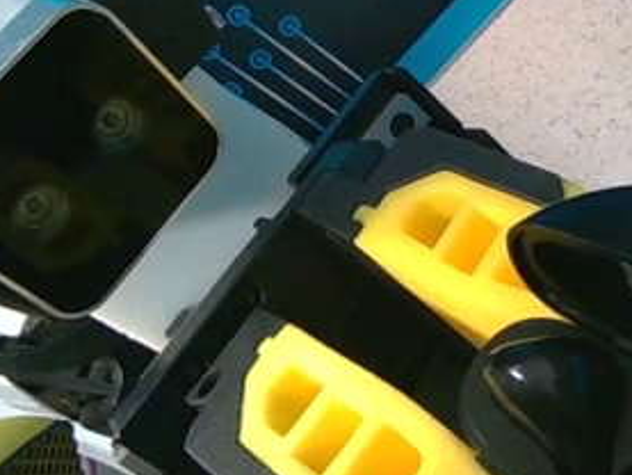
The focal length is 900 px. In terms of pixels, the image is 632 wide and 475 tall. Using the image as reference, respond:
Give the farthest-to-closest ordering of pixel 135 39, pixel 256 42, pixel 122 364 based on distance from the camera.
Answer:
pixel 256 42 → pixel 122 364 → pixel 135 39

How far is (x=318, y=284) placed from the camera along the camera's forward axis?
17.1 centimetres

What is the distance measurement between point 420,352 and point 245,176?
5.8cm

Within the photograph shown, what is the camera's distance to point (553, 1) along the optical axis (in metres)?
0.63

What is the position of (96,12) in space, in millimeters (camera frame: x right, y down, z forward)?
(-34, -35, 143)

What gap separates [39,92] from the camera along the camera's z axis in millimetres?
143

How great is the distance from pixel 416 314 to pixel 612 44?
46.5 centimetres

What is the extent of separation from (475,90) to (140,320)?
1.641ft

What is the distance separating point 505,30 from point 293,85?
0.625ft

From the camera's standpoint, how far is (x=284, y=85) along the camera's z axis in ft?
2.46

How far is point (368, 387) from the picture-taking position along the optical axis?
0.14m

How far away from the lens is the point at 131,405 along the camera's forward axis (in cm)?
17.7

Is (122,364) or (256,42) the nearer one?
(122,364)

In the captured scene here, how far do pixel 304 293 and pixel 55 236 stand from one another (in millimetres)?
45

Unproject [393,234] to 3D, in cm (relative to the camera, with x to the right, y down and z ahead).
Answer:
(1.3, -0.1, 15.1)

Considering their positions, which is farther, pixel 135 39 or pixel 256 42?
pixel 256 42

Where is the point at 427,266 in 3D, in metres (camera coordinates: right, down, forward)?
(0.018, 0.004, 0.143)

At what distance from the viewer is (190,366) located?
0.17 meters

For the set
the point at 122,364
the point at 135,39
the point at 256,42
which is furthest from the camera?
the point at 256,42

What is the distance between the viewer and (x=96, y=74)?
0.485 ft

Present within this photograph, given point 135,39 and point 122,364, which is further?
point 122,364

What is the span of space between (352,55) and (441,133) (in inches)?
23.64

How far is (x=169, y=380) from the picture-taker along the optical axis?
6.88 inches
